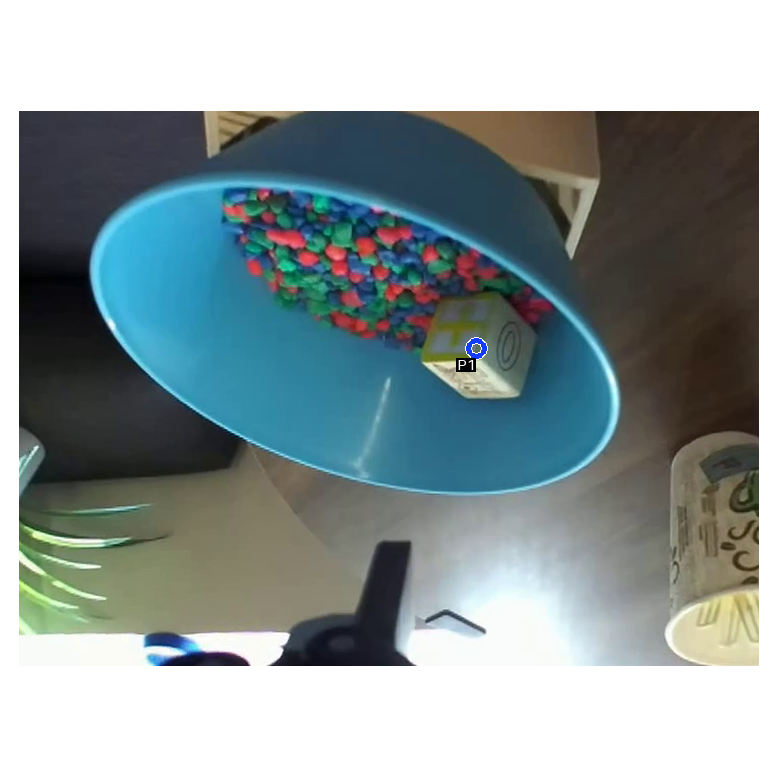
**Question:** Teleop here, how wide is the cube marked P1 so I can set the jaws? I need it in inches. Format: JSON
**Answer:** {"result_in": 1.6}

